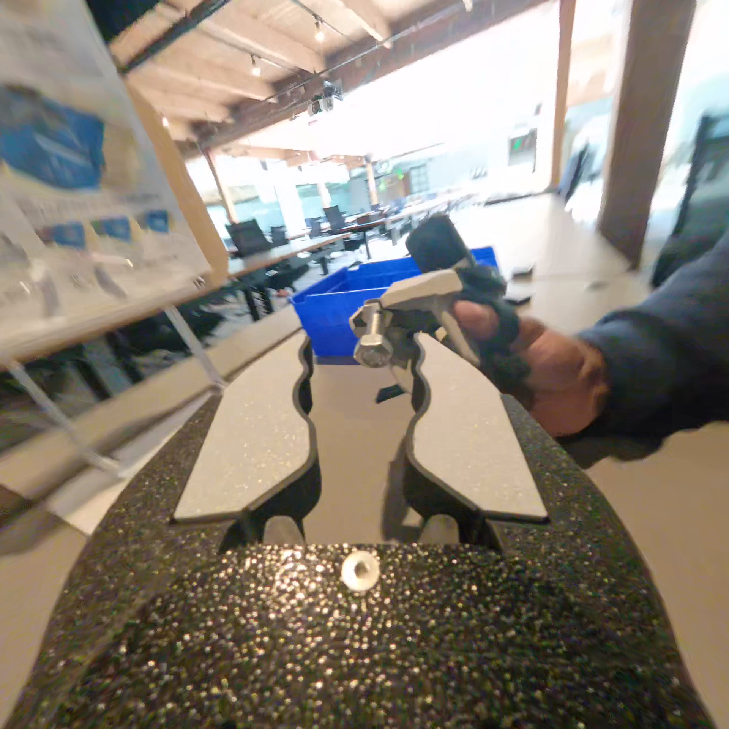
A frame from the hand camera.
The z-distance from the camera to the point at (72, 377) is 116.6 inches.
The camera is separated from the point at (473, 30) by 175.6 inches.
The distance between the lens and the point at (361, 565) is 2.0 inches.
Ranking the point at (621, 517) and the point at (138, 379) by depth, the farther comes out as the point at (138, 379).
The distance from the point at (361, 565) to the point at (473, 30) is 266.9 inches.
